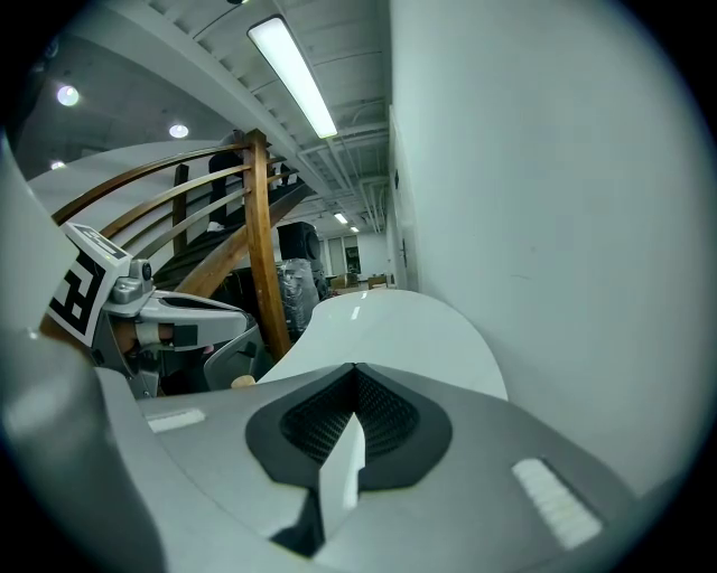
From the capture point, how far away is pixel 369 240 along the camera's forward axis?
3.812m

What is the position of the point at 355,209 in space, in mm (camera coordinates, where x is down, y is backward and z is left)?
(-1530, -3211, 74)

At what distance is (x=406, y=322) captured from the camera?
1.746 ft

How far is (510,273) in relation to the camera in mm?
262

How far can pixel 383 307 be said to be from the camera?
72.9cm

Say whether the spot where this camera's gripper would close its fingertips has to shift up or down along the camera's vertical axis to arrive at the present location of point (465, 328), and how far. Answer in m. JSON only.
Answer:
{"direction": "down", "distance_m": 0.062}

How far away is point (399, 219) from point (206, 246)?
1915 mm

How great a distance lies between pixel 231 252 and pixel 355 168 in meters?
1.941

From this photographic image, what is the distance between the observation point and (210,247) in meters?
1.112

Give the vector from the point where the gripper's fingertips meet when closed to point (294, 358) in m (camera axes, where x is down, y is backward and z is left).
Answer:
(0.132, -0.295, 0.160)

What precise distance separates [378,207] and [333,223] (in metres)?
0.960

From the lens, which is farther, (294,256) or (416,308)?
(294,256)

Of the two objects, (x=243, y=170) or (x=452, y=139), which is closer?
(x=452, y=139)

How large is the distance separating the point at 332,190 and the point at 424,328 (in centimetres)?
288.5

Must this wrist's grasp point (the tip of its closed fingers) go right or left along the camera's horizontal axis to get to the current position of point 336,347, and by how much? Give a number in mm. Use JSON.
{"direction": "left", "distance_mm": 54}

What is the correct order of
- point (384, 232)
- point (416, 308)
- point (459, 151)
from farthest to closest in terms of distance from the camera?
1. point (384, 232)
2. point (416, 308)
3. point (459, 151)

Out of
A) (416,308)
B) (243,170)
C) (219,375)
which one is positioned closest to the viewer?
(416,308)

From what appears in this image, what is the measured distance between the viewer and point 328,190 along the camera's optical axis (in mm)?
2606

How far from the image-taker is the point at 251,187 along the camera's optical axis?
1.105m

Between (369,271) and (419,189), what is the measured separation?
3.162 m

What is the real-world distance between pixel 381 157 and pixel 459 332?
2.294 metres

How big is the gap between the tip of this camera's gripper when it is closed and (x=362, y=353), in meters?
0.313

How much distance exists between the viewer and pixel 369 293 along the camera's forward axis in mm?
1031

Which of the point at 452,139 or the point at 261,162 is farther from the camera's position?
the point at 261,162

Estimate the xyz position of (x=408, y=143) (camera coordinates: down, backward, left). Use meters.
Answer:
(-0.829, -0.796, -0.283)

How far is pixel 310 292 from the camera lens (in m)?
1.952

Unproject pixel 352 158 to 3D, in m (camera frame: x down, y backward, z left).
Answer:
(-1.585, -1.809, 0.087)
